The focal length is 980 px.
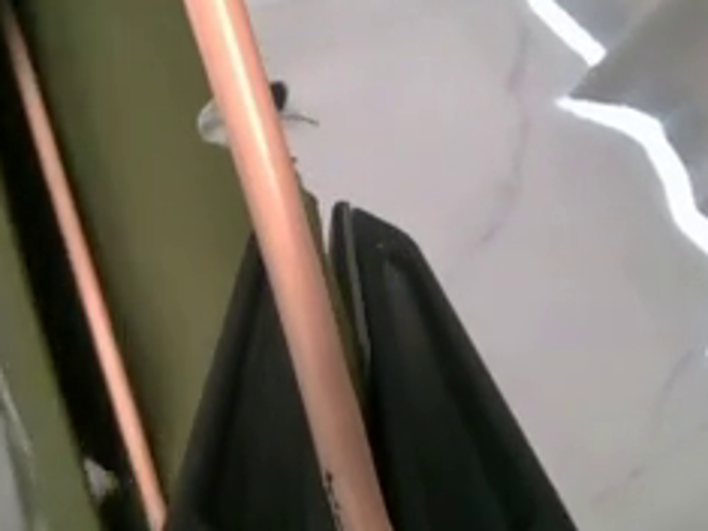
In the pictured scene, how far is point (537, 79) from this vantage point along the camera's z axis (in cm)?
151.0

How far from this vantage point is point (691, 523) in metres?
1.297

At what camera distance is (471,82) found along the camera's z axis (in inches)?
57.74

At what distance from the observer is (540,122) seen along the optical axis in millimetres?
1481

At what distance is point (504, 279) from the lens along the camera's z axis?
134.9cm

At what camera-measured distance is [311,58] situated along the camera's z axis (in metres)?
1.390

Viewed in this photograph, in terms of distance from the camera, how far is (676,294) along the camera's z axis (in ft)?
4.716

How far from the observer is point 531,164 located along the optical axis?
1444mm

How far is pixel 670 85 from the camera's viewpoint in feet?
4.825
